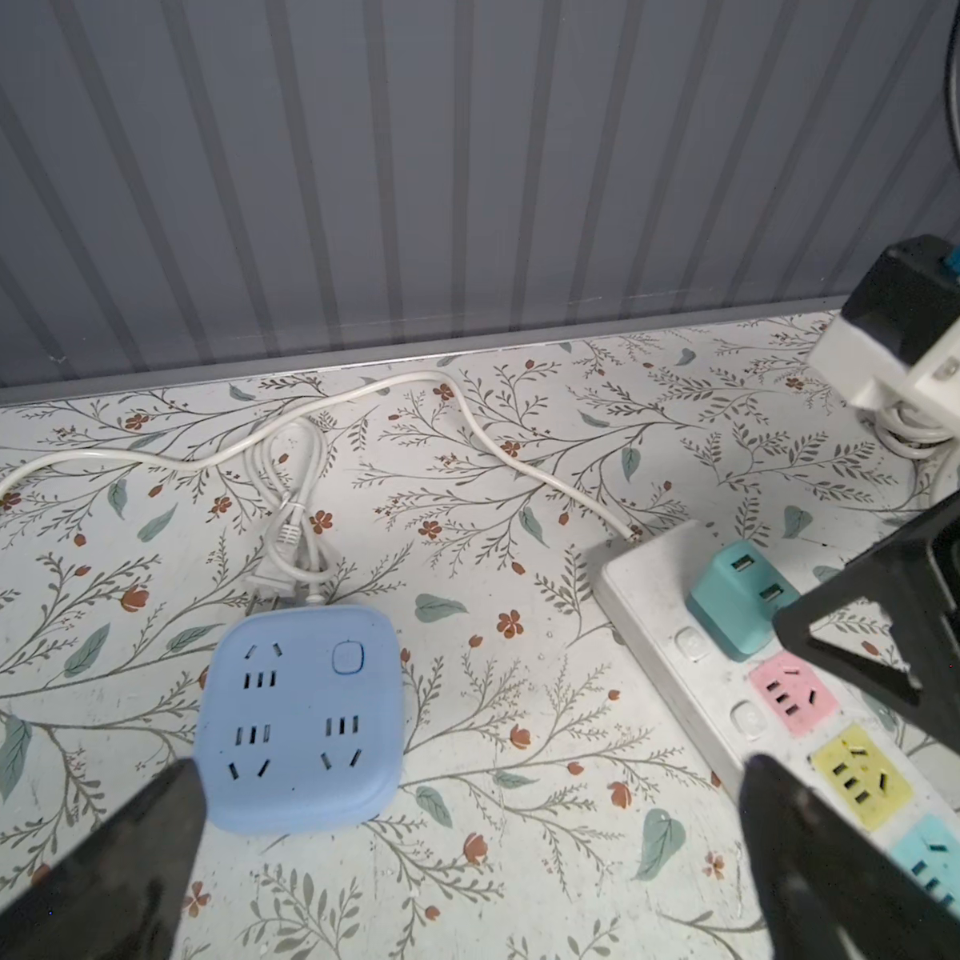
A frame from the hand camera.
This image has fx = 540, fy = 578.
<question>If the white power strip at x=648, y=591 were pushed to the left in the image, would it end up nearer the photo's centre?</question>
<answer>Yes.</answer>
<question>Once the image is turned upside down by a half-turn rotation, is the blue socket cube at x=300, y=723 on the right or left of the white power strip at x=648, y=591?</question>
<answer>Right.</answer>
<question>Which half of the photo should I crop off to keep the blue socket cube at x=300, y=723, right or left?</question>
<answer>Right.</answer>
